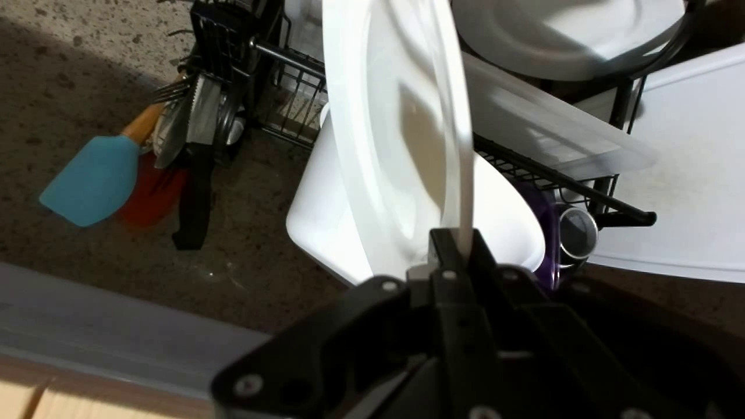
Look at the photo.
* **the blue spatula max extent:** 14.2 cm
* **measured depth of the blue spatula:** 40.0 cm
